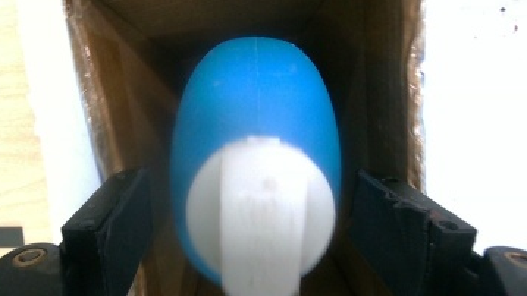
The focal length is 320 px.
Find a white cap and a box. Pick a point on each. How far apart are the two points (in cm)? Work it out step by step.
White cap: pixel (260, 205), depth ≈ 6.4 cm
Box: pixel (144, 32), depth ≈ 15.1 cm
Difference across the image ≈ 8.4 cm
Depth difference = 15.1 - 6.4 = 8.7 cm
Straight-line distance = √(difference across the image² + depth difference²) = √(8.4² + 8.7²) = 12.1 cm
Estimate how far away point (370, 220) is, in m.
0.085
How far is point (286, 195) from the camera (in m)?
0.064
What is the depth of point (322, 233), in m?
0.069
